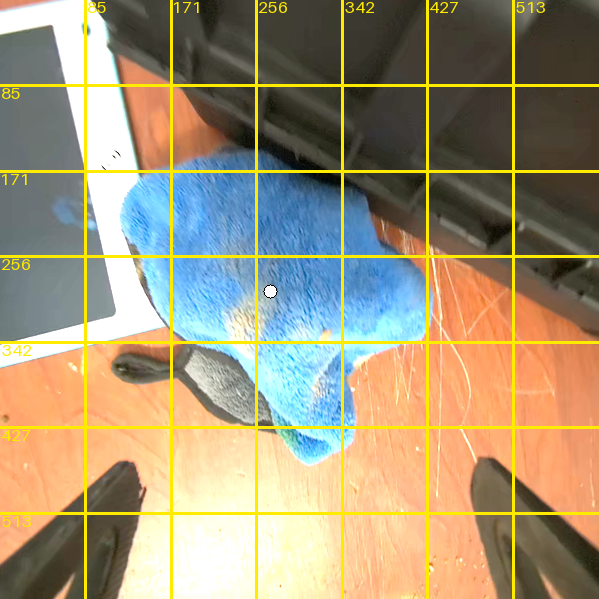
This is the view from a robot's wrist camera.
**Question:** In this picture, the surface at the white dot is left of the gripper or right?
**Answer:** Left, no doubt.

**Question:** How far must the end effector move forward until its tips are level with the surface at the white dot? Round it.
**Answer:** Approximately 6cm.

